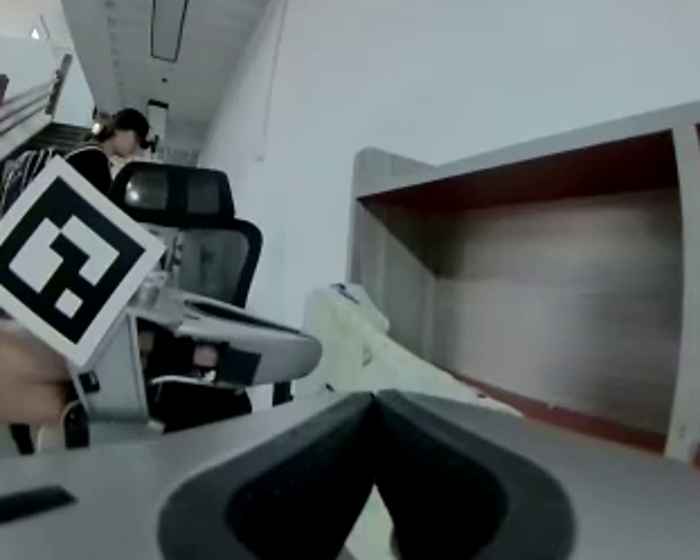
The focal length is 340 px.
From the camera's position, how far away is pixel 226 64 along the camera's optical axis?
2422mm

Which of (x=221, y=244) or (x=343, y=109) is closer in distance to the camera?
(x=343, y=109)

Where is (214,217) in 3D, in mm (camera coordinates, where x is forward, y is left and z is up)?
(930, 389, 172)

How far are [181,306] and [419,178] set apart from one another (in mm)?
206

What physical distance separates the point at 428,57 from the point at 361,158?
0.252 metres

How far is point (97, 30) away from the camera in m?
1.826

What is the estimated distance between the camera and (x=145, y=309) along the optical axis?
149 millimetres

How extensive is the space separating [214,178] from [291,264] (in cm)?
34.2

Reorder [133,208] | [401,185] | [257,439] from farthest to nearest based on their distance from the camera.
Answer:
[133,208], [401,185], [257,439]

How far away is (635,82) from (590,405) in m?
0.297

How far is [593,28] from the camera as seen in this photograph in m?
0.231

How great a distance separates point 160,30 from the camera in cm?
156.5

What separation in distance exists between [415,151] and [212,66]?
112.89 inches

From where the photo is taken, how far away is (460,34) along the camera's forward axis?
0.391 metres

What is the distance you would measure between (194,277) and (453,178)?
2.795ft

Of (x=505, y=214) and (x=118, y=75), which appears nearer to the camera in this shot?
(x=505, y=214)

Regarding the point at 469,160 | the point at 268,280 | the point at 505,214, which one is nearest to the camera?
the point at 469,160

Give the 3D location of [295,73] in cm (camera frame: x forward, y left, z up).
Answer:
(101.0, 19.4, 69.4)

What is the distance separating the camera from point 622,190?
0.749 ft

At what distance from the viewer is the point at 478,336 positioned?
0.380 metres

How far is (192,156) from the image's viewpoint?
443.4 centimetres

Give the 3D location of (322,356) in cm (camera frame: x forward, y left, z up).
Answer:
(22.8, 1.8, -5.1)

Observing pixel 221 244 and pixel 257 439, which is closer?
pixel 257 439
